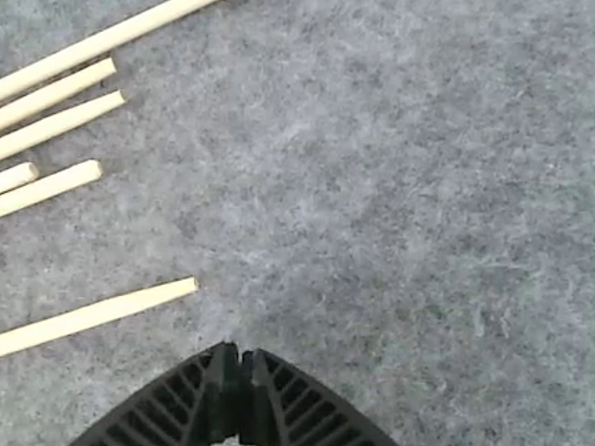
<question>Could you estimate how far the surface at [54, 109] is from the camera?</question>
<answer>roughly 0.196 metres</answer>
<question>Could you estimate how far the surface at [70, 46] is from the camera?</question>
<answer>roughly 0.206 metres</answer>
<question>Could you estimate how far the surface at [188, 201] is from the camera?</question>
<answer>roughly 0.178 metres</answer>
